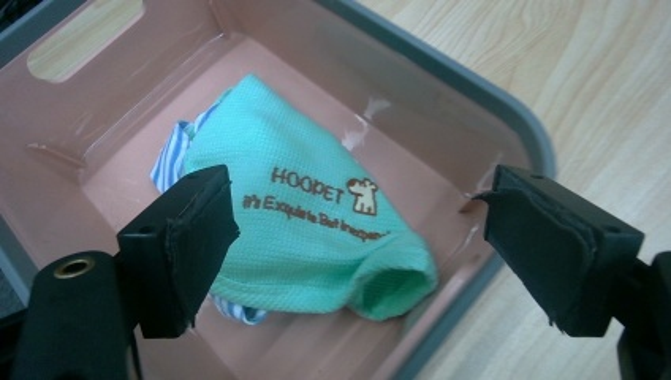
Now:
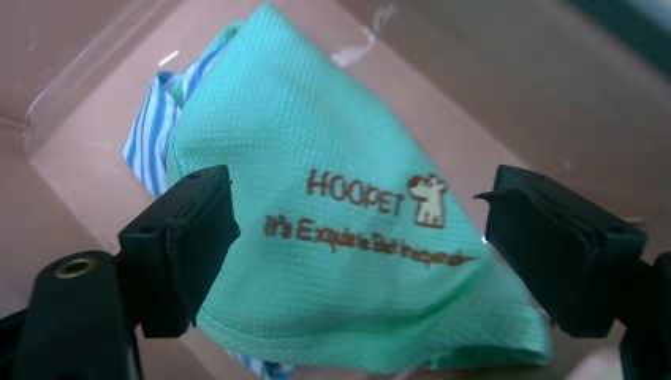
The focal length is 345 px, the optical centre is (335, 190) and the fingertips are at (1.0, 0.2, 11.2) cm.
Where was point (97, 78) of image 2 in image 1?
[135, 129]
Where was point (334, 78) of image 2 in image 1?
[295, 116]
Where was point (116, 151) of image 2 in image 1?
[145, 176]
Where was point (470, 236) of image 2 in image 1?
[396, 221]
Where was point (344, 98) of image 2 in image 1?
[301, 128]
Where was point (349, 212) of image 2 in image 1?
[300, 196]
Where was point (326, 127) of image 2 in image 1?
[286, 143]
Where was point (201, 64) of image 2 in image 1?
[207, 112]
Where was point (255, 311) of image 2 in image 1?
[235, 257]
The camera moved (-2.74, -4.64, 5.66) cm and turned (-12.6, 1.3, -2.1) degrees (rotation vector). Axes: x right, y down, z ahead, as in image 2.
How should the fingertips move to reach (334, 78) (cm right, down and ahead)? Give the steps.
In image 1: (295, 116)
Lens distortion: small
Corrected for the turn = (295, 116) rotated by (12.6, -1.3, 2.1) degrees = (288, 29)
Disparity in y = 29 - 78 = -49 px
Pixels from centre = 29 - 190 = -161 px
Depth = (focal length * move down - pixels from centre * move ahead) / disparity = (345 * (-4.64) - (-161) * 5.66) / (-49) = (-1600.8 - (-911.26)) / (-49) = -689.54 / (-49) = 14.1 cm
Right of the camera = (x - centre x) * depth / focal length = (334 - 335) * 14.1 / 345 = 0.0 cm
Down from the camera = (y - centre y) * depth / focal length = (78 - 190) * 14.1 / 345 = -4.6 cm
Offset = (right, down, depth) - fingertips = (0.0, -4.6, 14.1) - (1.0, 0.2, 11.2) = (-1.0, -4.8, 2.9) cm
If I closed now, would that point be between the fingertips? no
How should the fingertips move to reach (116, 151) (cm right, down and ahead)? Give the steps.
In image 1: (145, 176)
Lens distortion: small
Corrected for the turn = (145, 176) rotated by (12.6, -1.3, 2.1) degrees = (130, 90)
Disparity in y = 90 - 151 = -61 px
Pixels from centre = 90 - 190 = -100 px
Depth = (focal length * move down - pixels from centre * move ahead) / disparity = (345 * (-4.64) - (-100) * 5.66) / (-61) = (-1600.8 - (-566)) / (-61) = -1034.8 / (-61) = 17.0 cm
Right of the camera: about -11.0 cm
Down from the camera: about -1.9 cm
Offset = (right, down, depth) - fingertips = (-11.0, -1.9, 17.0) - (1.0, 0.2, 11.2) = (-12.0, -2.1, 5.8) cm
If I closed now, would that point be between the fingertips? no
